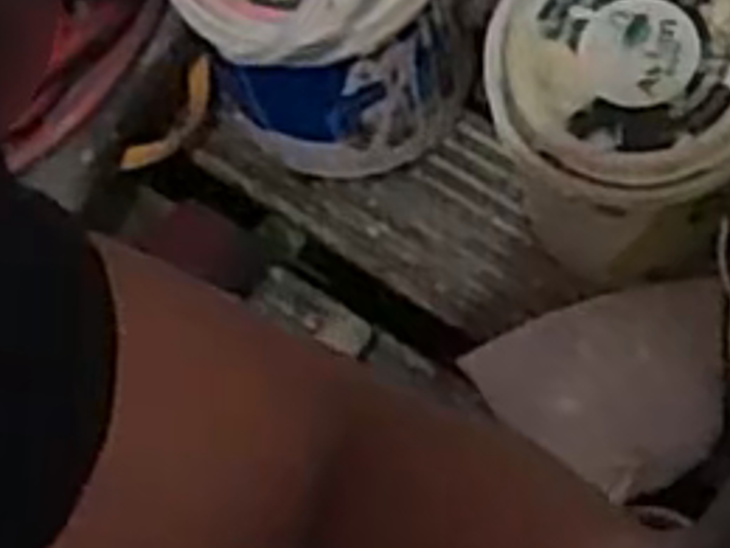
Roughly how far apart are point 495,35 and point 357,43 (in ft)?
0.26

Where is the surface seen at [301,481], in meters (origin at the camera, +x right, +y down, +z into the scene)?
(-0.012, 0.042, 0.340)

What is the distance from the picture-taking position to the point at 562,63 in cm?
94.7

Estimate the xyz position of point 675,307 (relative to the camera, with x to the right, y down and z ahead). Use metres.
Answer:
(0.190, 0.021, 0.998)

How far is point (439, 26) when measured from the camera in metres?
1.02

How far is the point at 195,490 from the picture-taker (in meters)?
0.33

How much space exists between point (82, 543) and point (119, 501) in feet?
0.04

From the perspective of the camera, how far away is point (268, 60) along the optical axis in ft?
3.19

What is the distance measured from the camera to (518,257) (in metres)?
1.14

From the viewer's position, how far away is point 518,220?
1137 millimetres

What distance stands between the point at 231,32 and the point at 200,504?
2.185 feet

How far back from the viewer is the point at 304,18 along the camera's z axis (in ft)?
3.13

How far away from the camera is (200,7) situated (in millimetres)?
979

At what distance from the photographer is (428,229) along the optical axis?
1138 mm

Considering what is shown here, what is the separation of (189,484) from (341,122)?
2.458ft

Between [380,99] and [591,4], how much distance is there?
0.16 m

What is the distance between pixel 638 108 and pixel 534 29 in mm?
78

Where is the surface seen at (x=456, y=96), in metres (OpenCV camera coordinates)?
(0.063, -0.121, 1.130)
